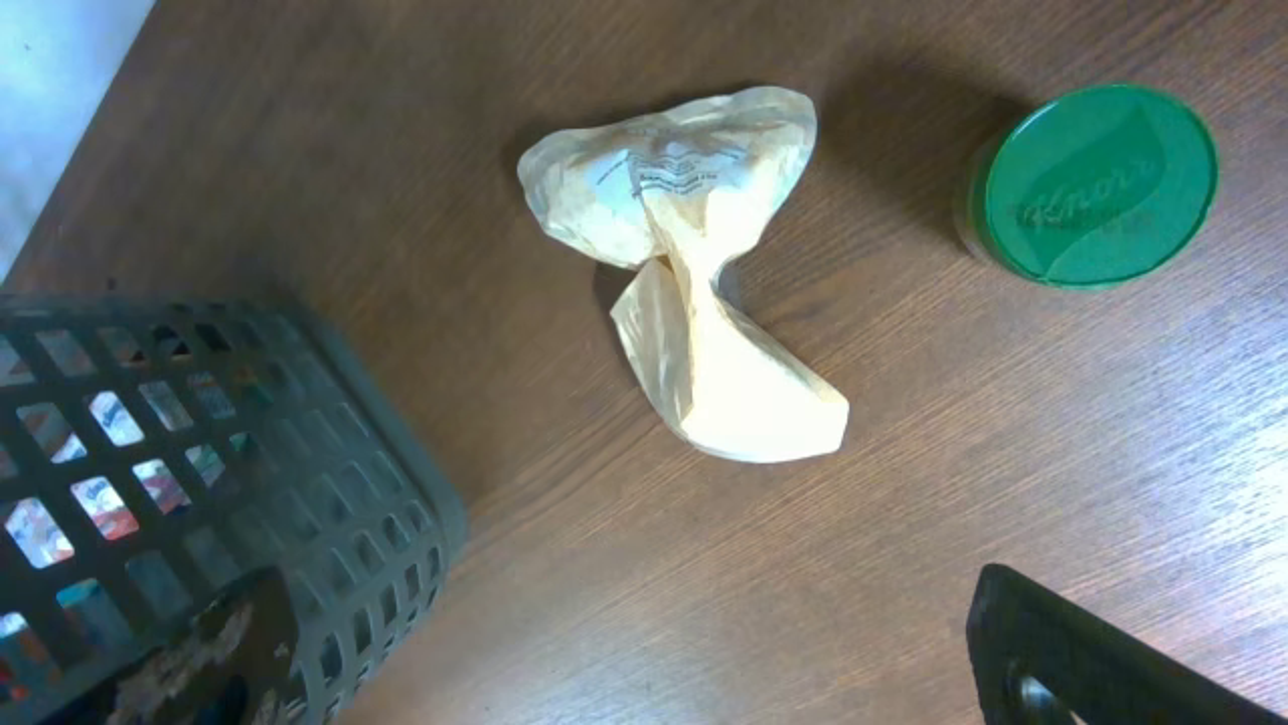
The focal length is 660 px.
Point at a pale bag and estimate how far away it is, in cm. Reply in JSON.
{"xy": [655, 190], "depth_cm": 27.0}
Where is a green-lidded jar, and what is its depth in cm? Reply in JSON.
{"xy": [1083, 200], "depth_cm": 21.6}
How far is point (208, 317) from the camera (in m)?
0.352
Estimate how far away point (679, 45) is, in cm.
32.7
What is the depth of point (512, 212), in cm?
37.4
